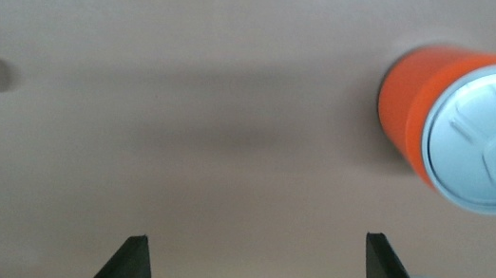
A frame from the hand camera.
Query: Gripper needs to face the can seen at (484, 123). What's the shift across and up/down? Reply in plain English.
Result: 0.221 metres to the right and 0.016 metres up, then it's aligned.
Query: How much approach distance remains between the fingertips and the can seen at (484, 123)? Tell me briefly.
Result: Roughly 0.216 metres ahead of the tips.
